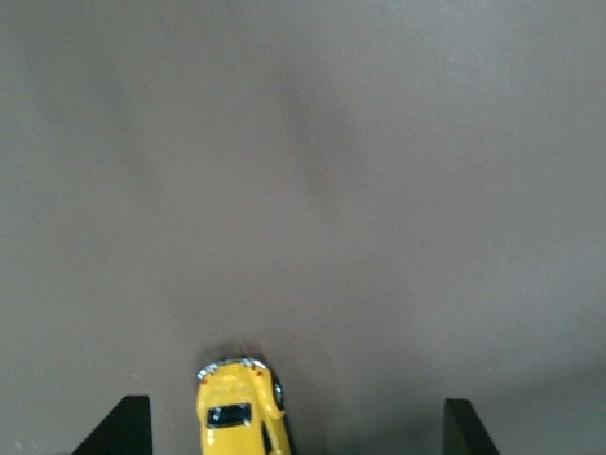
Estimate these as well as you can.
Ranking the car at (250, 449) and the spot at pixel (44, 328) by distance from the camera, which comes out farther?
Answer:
the spot at pixel (44, 328)
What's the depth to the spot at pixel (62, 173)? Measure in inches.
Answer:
12 inches
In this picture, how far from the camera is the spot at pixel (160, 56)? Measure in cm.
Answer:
28 centimetres
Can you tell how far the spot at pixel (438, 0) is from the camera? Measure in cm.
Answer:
25 centimetres
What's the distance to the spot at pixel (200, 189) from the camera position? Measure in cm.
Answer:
29 centimetres
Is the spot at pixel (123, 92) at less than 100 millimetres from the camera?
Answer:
no
